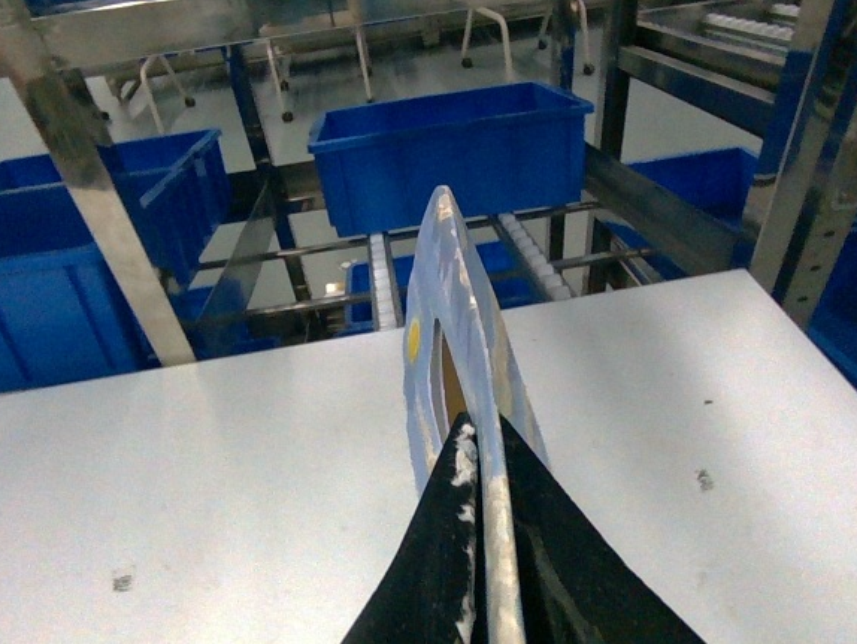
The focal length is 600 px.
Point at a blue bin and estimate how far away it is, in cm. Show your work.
Location: (390, 177)
Endpoints: (320, 176), (582, 136)
Apparent size = √((582 - 320)² + (176 - 136)²) = 265 px
Real size ≈ 44.3 cm
Depth = focal length × real size / apparent size = 600 × 44.3 / 265 = 100.3 cm
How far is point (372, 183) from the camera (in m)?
1.01
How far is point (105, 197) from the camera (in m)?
0.51
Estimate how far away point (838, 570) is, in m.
0.39
